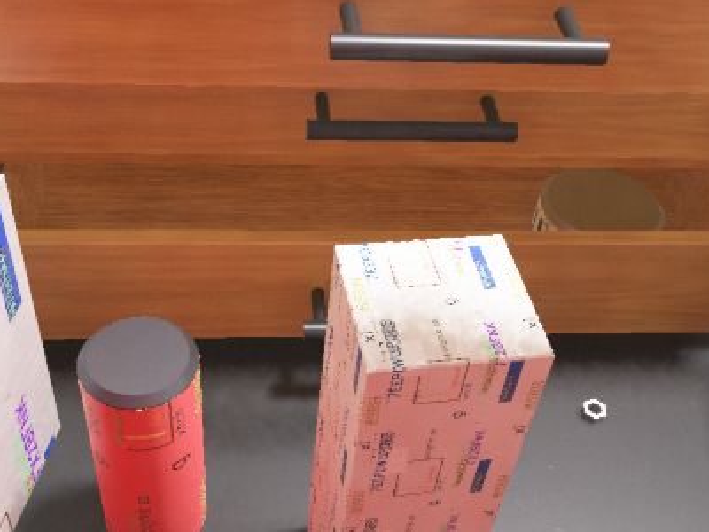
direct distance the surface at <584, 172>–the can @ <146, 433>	15.3in.
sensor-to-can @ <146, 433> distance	16.0in.
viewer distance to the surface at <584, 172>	26.3in.
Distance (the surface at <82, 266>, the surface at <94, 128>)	3.1in.
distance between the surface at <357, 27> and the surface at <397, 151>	6.9in.
